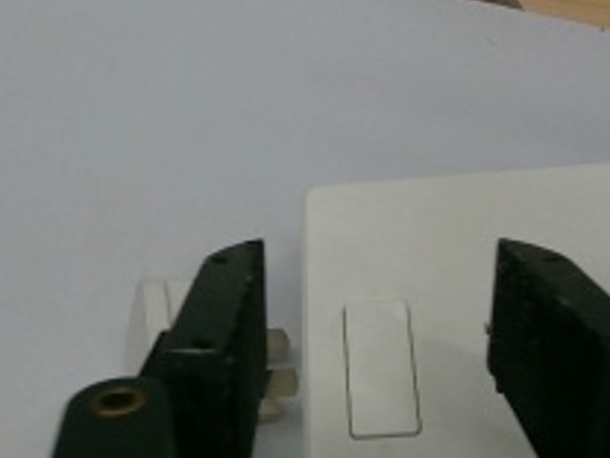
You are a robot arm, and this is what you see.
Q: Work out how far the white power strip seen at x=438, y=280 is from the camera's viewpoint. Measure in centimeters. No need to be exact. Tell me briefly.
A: Around 14 cm.
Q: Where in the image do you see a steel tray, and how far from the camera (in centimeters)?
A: I don't see the steel tray anywhere in the frame.
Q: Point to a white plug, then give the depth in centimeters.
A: x=156, y=306, 12 cm
